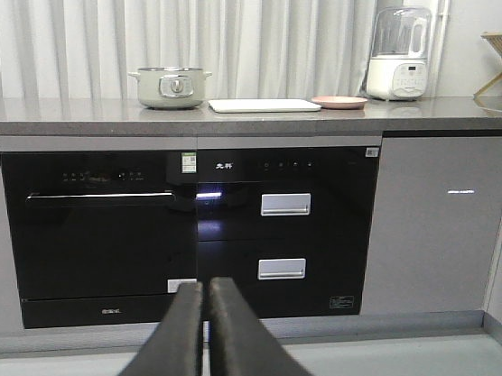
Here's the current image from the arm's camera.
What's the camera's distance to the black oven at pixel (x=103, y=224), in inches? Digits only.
56.8
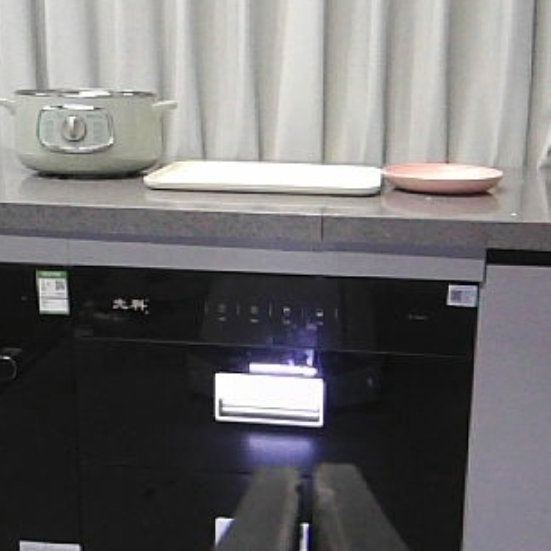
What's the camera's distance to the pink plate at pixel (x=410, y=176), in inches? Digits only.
55.7
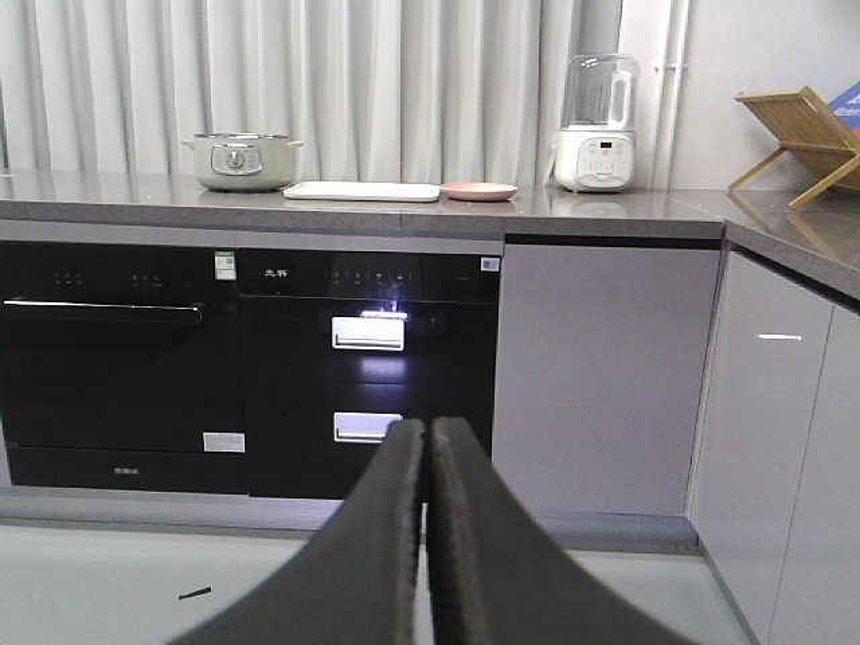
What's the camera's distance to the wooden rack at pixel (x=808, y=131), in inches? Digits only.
65.7
